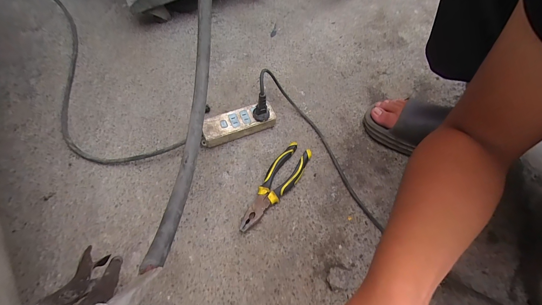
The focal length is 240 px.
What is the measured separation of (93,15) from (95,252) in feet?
2.400

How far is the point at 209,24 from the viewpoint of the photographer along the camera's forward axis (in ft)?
1.393

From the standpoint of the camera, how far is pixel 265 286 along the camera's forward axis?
38.8 centimetres

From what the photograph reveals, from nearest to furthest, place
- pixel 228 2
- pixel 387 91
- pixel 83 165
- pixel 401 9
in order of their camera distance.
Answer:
pixel 83 165
pixel 387 91
pixel 401 9
pixel 228 2

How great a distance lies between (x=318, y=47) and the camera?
0.649 m

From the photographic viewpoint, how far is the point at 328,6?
0.724 meters

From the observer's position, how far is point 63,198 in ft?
1.522

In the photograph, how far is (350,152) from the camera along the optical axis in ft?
1.647

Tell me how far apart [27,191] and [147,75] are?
0.351 m

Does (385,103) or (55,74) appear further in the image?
(55,74)

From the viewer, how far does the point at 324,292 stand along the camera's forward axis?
1.256ft

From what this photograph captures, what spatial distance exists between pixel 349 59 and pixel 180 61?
448 mm

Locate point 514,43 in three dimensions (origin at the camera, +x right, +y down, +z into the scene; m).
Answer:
(0.221, -0.099, 0.221)

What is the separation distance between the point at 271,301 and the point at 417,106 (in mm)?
436

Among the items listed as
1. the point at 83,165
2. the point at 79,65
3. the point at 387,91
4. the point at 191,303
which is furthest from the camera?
the point at 79,65

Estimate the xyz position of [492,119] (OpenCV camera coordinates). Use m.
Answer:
(0.221, -0.033, 0.243)

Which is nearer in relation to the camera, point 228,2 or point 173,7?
point 173,7

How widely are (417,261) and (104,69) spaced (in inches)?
30.45

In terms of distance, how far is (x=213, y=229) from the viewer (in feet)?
1.405

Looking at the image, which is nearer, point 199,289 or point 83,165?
point 199,289

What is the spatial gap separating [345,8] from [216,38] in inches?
15.47

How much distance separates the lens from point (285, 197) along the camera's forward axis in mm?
457

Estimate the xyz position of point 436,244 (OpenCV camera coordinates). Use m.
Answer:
(0.150, 0.084, 0.222)
